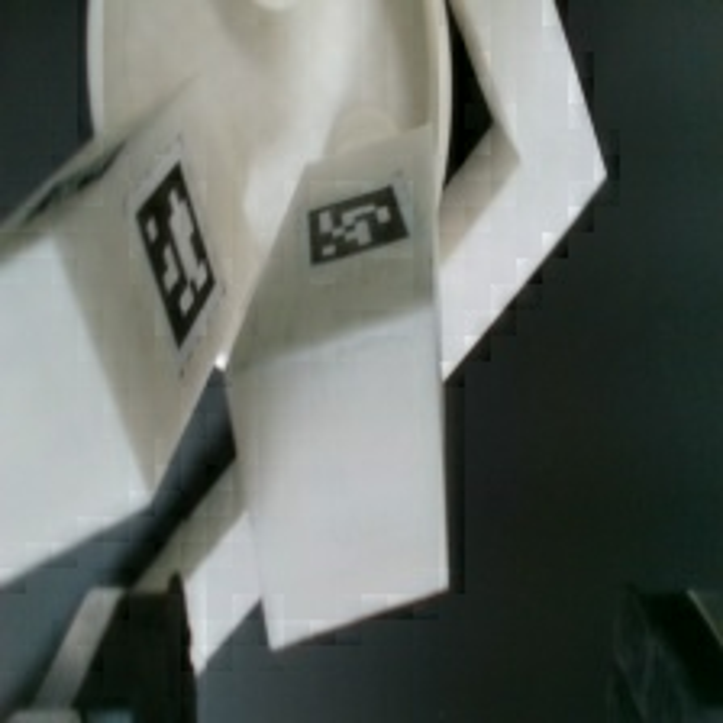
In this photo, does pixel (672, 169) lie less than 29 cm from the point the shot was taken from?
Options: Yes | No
Yes

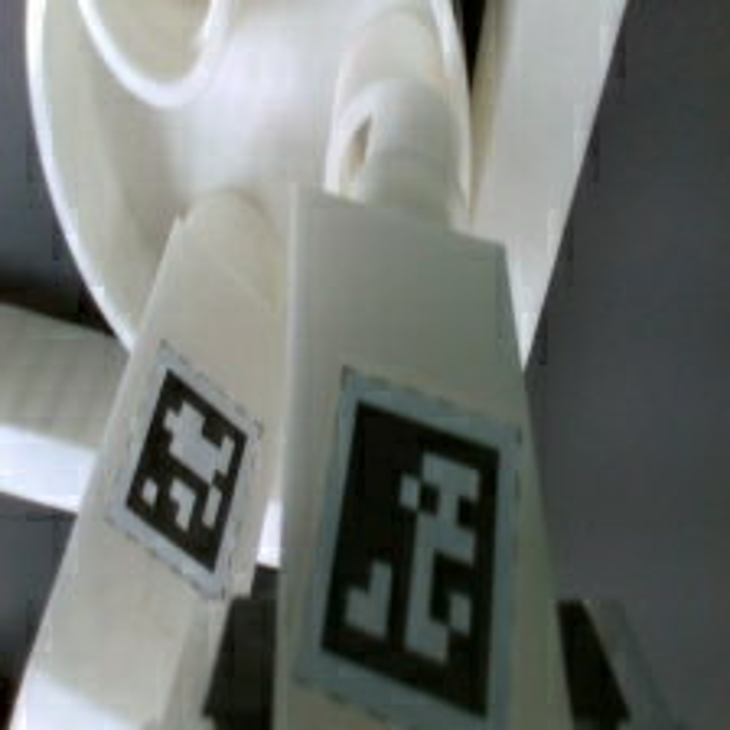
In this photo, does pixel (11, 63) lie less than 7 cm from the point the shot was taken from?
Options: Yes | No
No

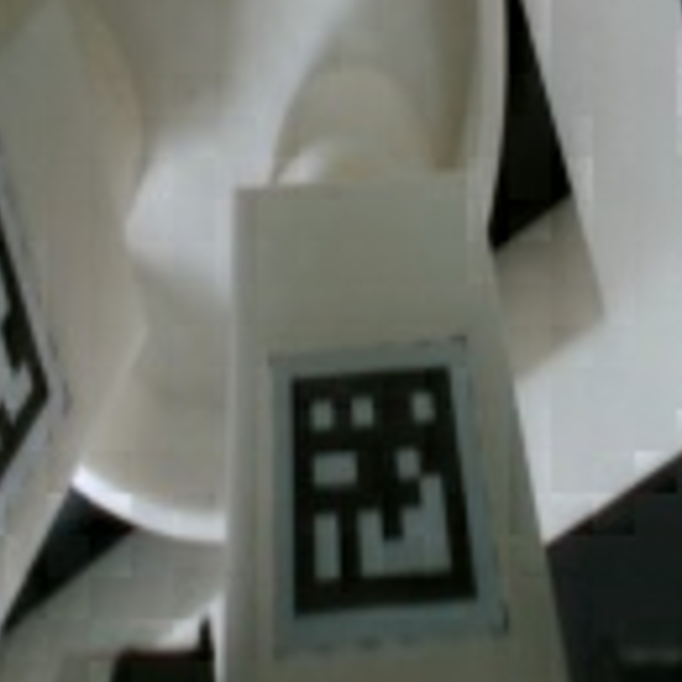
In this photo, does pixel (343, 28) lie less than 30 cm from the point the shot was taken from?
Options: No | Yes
Yes

